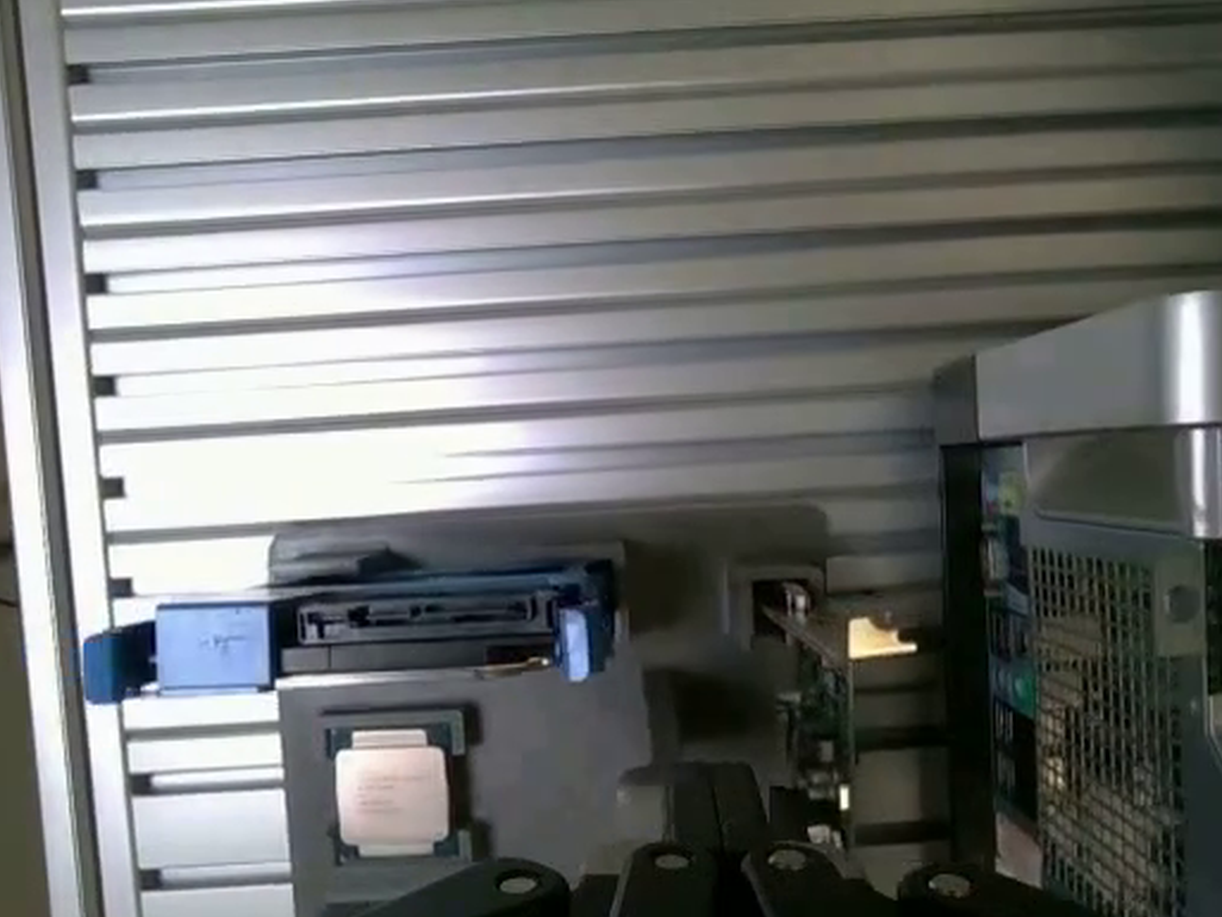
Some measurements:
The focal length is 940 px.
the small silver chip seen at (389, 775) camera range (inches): 14
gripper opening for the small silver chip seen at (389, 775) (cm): 4
